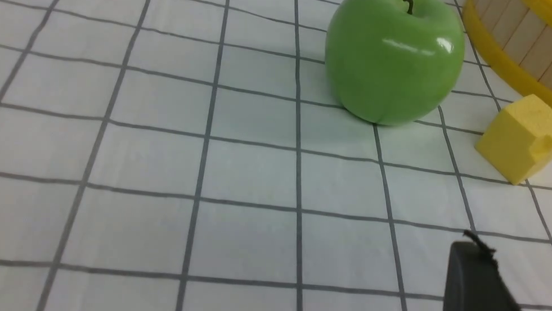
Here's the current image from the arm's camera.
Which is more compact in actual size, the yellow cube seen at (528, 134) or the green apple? The yellow cube.
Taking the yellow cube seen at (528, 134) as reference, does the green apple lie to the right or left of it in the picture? Left.
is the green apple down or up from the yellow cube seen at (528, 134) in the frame Up.
